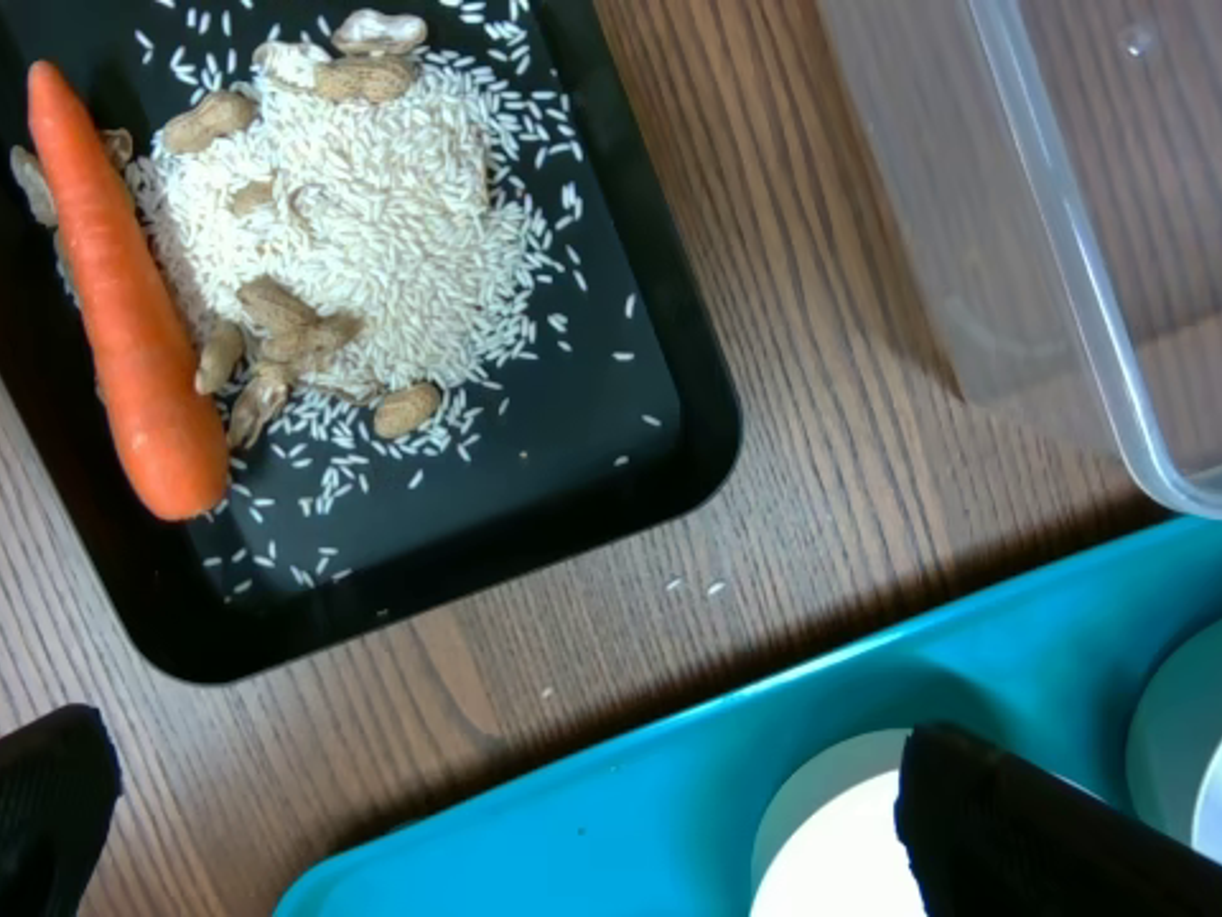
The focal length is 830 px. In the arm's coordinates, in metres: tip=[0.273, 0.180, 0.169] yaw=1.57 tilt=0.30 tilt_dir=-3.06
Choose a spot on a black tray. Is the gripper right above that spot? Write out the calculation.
Black tray: at (525, 508)
Where the gripper would land: (519, 484)
Error right in the image ~ 0.002 m
Error up in the image ~ -0.008 m
Image right, in the arm's axes = (cos(yaw), sin(yaw)) = (cos(1.57), sin(1.57)) = (0.001, 1.000)
Image up, in the arm's axes = (-sin(yaw), cos(yaw)) = (-1.000, 0.001)
Move = error right * image right + error up * image up = 0.002 * (0.001, 1.000) + (-0.008) * (-1.000, 0.001) = (0.008, 0.002) m
Target = tip + move = (0.273, 0.180) + (0.008, 0.002) = (0.281, 0.182) m
Length of the move = sqrt(0.008**2 + 0.002**2) = 0.008 m
Lined up (within 0.02 m)? 0.008 < 0.02, so yes
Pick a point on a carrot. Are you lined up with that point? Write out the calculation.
Carrot: at (164, 419)
Where the gripper would land: (519, 484)
Error right in the image ~ -0.103 m
Error up in the image ~ 0.022 m
Image right, in the arm's axes = (cos(yaw), sin(yaw)) = (cos(1.57), sin(1.57)) = (0.001, 1.000)
Image up, in the arm's axes = (-sin(yaw), cos(yaw)) = (-1.000, 0.001)
Move = error right * image right + error up * image up = -0.103 * (0.001, 1.000) + 0.022 * (-1.000, 0.001) = (-0.022, -0.103) m
Target = tip + move = (0.273, 0.180) + (-0.022, -0.103) = (0.251, 0.077) m
Length of the move = sqrt((-0.022)**2 + (-0.103)**2) = 0.105 m
Lined up (within 0.02 m)? 0.105 >= 0.02, so no
